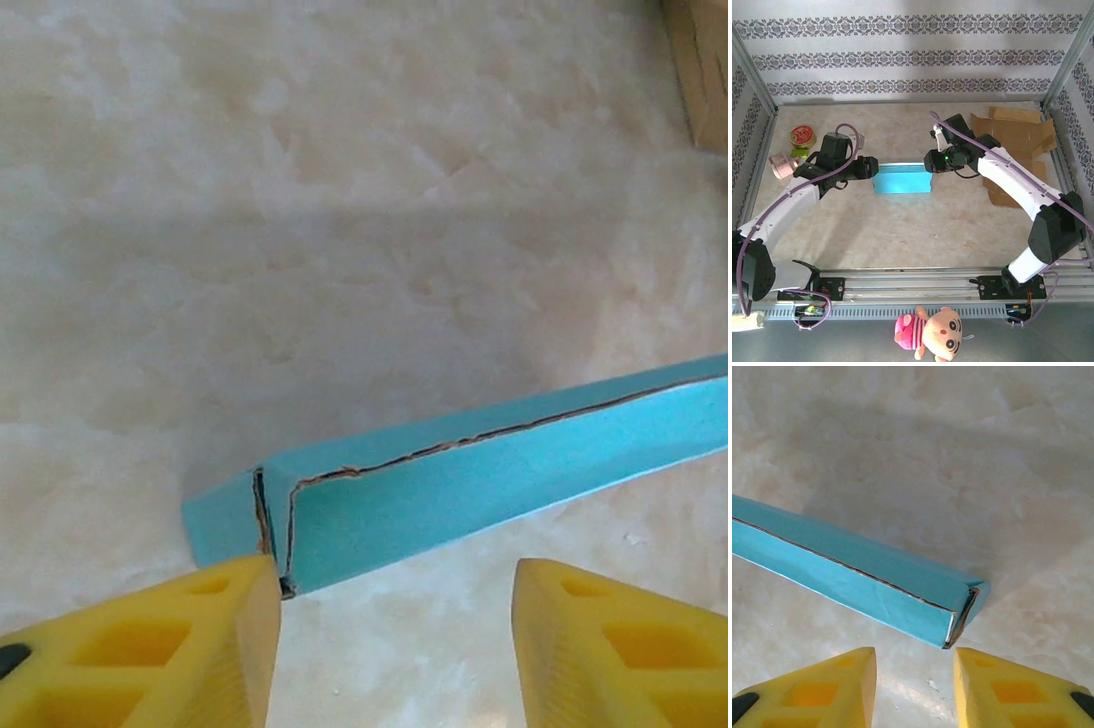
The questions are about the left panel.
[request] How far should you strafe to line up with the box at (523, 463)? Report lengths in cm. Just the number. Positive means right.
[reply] +3.2
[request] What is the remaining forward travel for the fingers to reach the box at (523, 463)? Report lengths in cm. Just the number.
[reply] 5.4
